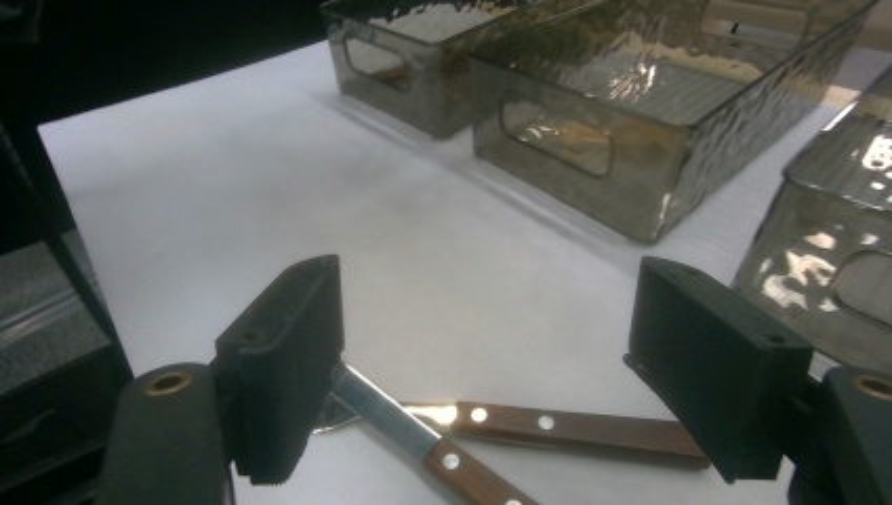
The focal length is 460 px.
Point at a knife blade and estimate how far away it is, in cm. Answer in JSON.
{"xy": [474, 482], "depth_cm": 16.6}
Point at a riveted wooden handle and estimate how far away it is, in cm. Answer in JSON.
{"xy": [552, 428], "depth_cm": 17.9}
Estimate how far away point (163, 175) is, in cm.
35.6
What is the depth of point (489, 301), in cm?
24.3
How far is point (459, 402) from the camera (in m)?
0.193
